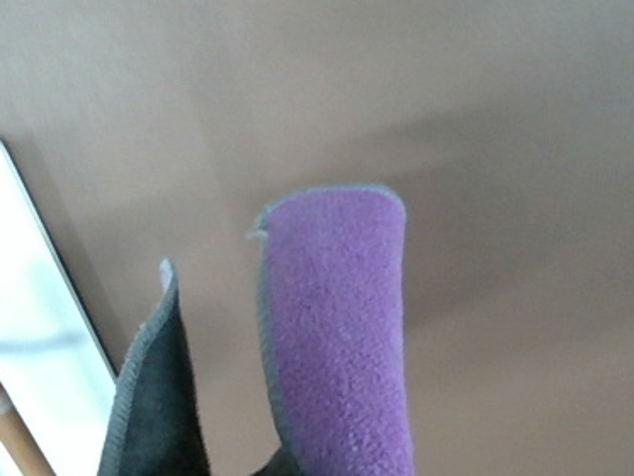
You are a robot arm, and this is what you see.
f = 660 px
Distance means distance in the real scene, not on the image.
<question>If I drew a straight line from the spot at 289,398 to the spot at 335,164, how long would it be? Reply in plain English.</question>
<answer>About 26.1 cm.</answer>
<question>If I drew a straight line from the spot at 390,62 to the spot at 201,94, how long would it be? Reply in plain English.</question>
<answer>About 11.2 cm.</answer>
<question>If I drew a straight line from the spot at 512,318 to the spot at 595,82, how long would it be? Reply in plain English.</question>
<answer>About 16.4 cm.</answer>
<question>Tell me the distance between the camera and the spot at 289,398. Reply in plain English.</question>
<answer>16.9 cm from the camera.</answer>
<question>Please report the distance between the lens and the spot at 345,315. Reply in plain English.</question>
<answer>Its depth is about 17.9 cm.</answer>
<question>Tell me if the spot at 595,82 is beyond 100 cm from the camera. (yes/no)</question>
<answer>no</answer>
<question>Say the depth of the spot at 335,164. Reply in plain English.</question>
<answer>Depth: 41.4 cm.</answer>
